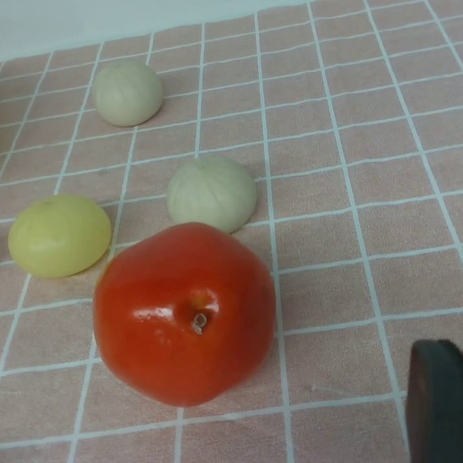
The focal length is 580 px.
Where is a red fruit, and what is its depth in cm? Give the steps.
Pixel: (185, 311)
Opposite edges: (102, 357), (268, 274)
Span in the image = √((268 - 102)² + (357 - 274)²) = 186 px
True span ≈ 7.7 cm
Distance = focal length · true span / span in the image = 580 · 7.7 / 186 = 24.0 cm
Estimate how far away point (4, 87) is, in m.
0.529
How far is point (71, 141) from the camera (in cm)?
44.5
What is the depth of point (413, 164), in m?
0.358
